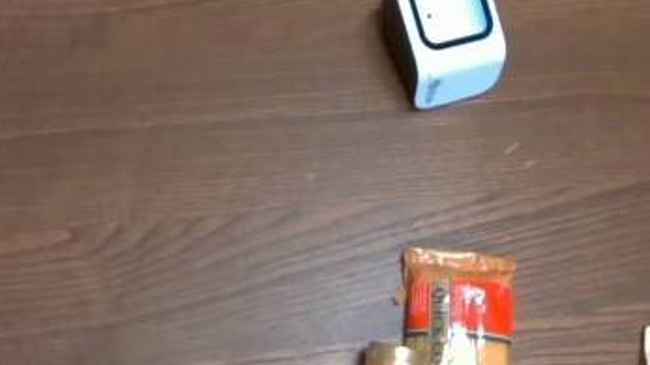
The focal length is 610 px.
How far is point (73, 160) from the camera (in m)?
0.51
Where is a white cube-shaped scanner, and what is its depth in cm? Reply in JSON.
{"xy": [443, 30], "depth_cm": 53.1}
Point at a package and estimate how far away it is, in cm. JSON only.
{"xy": [459, 281], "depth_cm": 50.4}
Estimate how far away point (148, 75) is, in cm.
54.6
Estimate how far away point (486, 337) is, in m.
0.49
